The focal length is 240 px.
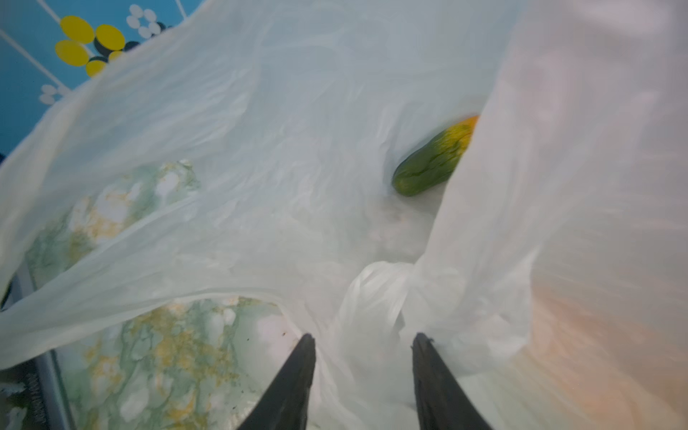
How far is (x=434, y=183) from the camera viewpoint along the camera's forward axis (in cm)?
24.0

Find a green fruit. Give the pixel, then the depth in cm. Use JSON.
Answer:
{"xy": [431, 164], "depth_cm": 23.1}

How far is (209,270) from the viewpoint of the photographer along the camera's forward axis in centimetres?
24.1

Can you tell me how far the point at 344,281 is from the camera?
22.6 cm

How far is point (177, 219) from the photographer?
271 mm

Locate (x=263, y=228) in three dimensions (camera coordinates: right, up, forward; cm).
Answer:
(-10.7, -1.9, 25.6)

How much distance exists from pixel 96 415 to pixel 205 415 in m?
0.089

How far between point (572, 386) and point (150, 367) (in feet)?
1.116

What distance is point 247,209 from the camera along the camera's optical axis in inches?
10.57

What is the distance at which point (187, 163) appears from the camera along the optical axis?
1.017 feet

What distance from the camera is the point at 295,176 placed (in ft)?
0.926

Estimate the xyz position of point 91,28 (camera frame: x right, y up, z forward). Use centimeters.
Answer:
(-36.9, 22.8, 32.5)

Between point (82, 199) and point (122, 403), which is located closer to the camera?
point (122, 403)

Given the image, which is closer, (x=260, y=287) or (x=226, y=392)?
(x=226, y=392)

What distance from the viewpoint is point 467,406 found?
61 mm

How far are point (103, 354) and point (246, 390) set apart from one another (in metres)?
0.139

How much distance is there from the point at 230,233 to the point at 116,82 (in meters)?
0.290

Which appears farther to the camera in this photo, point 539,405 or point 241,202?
point 241,202
